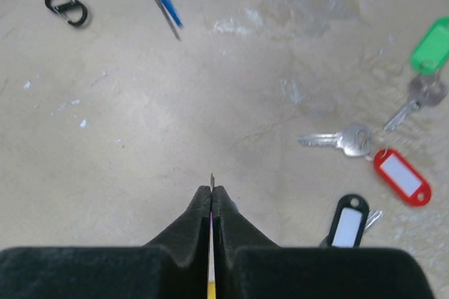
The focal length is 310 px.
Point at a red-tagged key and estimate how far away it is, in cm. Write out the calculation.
Position in the image: (392, 167)
Edge pixels: (377, 152), (427, 203)
Size in pixels = sqrt((427 - 377)^2 + (203 - 152)^2) = 71 px
True size: about 4.9 cm
Depth = focal length * true size / size in pixels = 310 * 4.9 / 71 = 21.4 cm
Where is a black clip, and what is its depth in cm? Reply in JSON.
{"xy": [75, 3], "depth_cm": 28.2}
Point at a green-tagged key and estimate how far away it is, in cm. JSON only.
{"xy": [431, 54], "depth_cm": 22.5}
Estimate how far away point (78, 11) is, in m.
0.28
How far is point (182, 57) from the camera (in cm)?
26.3
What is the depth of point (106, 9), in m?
0.28
